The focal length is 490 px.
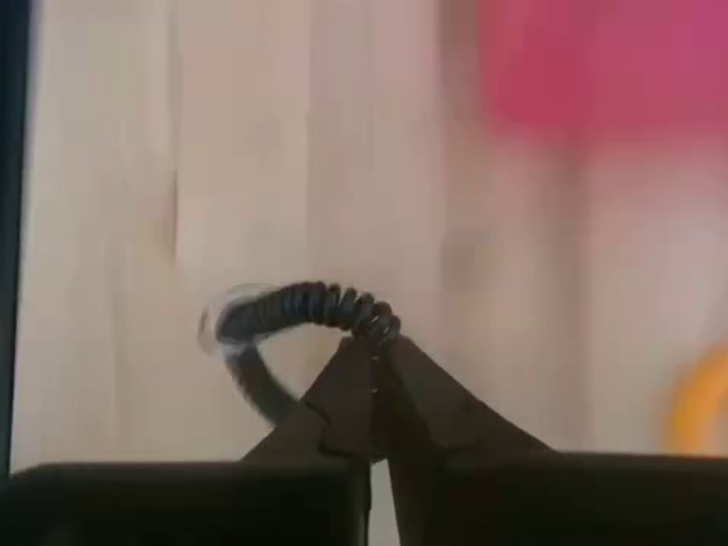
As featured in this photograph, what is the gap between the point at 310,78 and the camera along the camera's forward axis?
190 mm

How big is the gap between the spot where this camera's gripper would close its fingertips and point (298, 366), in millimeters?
77

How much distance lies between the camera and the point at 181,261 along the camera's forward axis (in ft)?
0.597

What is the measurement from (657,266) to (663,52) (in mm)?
82

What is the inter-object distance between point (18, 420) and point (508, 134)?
0.707ft

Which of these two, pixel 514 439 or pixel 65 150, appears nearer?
pixel 514 439

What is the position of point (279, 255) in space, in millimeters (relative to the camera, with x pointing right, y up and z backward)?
(-32, 7, -184)

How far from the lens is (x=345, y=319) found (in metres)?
0.125

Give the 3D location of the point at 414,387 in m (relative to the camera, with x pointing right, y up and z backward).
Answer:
(0.008, -0.018, -0.080)

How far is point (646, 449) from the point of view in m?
0.183

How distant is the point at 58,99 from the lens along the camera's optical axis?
0.605ft

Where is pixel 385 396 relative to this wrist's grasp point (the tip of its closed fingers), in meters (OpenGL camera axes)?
(0.002, -0.002, 0.025)

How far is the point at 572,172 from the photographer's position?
0.190m

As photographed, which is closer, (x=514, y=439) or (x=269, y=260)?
(x=514, y=439)

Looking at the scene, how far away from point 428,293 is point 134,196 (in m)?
0.119

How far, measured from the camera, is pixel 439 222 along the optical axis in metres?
0.187

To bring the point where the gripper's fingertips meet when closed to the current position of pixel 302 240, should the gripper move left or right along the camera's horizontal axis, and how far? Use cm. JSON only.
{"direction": "left", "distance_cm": 2.5}

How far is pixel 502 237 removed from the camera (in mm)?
188

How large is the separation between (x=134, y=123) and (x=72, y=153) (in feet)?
0.089

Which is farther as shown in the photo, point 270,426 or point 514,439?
point 270,426

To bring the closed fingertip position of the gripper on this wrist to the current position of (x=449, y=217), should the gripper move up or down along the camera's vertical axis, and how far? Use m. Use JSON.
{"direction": "up", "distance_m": 0.040}

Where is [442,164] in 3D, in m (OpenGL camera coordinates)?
(0.029, 0.041, -0.189)

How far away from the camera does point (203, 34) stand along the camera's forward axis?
18.9 cm

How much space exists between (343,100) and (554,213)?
0.090 meters

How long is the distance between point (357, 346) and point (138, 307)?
0.382 ft
